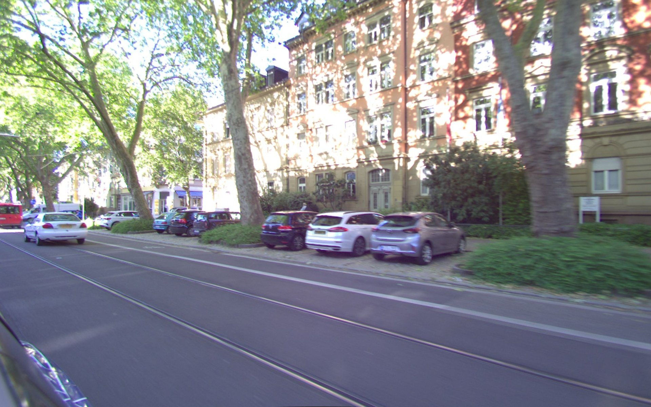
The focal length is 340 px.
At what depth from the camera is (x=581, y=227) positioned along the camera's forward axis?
7.78 meters

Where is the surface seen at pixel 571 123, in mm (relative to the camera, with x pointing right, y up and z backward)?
(5369, 1641, -7244)

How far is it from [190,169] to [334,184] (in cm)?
2462

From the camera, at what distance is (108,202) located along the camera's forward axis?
2424 inches

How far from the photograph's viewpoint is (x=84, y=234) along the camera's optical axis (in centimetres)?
1441

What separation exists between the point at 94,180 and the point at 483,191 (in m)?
70.3

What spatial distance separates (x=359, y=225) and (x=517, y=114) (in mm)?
5521

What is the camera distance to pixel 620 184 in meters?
15.4

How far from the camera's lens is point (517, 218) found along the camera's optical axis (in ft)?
49.7

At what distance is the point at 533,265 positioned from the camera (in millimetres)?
6978

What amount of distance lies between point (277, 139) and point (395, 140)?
41.4 feet

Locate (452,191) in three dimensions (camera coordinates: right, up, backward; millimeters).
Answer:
(6387, 524, -16332)

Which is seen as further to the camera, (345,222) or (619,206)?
(619,206)

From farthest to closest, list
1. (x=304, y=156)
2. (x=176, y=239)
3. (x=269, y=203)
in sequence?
(x=304, y=156) > (x=269, y=203) > (x=176, y=239)

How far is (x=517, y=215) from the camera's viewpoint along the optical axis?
49.4ft

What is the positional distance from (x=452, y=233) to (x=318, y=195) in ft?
57.0

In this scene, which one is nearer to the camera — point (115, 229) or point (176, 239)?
point (176, 239)

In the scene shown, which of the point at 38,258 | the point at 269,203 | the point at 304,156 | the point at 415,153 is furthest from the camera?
the point at 304,156

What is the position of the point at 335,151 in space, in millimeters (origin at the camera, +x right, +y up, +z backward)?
(1119, 3712, -25417)

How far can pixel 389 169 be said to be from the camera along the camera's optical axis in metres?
22.5

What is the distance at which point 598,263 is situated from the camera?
20.7 feet

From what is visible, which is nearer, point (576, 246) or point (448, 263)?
point (576, 246)

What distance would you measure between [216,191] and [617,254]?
3616 cm
